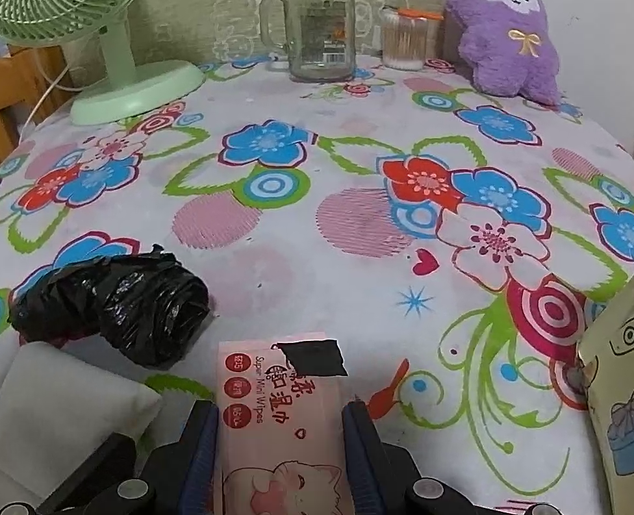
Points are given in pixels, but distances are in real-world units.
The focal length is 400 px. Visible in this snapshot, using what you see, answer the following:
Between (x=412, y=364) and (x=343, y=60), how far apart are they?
0.35m

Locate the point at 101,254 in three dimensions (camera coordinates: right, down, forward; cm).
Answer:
(-12.5, -0.5, 21.1)

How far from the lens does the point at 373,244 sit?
20.9 centimetres

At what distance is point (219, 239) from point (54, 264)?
0.11 metres

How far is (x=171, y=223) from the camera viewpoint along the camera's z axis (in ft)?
0.75

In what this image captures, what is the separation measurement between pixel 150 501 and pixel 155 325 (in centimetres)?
9.0

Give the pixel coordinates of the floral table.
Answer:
(348,180)

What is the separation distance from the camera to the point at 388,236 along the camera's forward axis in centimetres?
21.3

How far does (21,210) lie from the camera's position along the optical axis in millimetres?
259

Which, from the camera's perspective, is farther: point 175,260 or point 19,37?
point 19,37

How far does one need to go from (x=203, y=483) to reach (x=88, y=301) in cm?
9.6

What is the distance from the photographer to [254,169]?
26.9 centimetres

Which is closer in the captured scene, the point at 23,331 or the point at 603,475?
the point at 603,475

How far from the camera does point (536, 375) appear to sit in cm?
14.9

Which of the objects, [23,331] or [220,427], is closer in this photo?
[220,427]

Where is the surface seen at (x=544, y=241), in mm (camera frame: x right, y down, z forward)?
(137, -14, 214)

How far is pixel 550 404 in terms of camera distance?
139mm

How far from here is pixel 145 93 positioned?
0.38 metres
